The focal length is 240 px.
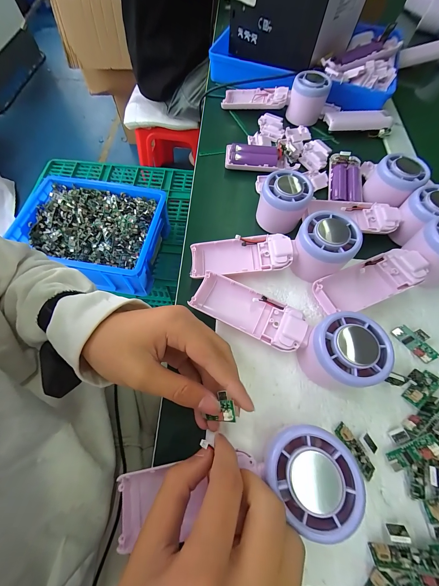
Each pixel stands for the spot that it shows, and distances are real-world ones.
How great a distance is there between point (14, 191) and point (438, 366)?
1.692m

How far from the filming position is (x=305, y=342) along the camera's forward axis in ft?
0.673

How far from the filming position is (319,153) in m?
0.348

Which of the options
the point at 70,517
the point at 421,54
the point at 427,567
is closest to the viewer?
the point at 427,567

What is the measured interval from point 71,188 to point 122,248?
234 mm

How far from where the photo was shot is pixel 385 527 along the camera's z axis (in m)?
0.185

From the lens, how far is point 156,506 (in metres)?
0.145

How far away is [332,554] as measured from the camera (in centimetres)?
18.3

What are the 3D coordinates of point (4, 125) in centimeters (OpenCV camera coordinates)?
(-135.0, -104.6, 138.6)

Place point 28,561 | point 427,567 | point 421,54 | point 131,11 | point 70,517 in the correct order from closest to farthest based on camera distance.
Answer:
point 427,567
point 28,561
point 70,517
point 421,54
point 131,11

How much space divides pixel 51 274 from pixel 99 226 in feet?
1.206

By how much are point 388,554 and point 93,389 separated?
1.006 feet

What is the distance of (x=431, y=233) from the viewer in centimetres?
23.7

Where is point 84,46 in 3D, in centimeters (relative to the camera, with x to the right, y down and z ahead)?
(-51.9, -94.5, 84.8)

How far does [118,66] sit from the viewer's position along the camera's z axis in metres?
0.869

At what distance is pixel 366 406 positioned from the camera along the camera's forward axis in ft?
0.717

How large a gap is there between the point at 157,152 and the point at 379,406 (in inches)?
58.59

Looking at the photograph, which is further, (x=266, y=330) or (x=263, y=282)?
(x=263, y=282)

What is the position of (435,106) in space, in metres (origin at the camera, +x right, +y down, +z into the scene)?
(0.774, -0.673, 0.853)

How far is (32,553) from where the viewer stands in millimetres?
208

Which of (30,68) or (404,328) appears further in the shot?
(30,68)

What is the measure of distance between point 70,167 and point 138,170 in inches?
9.43
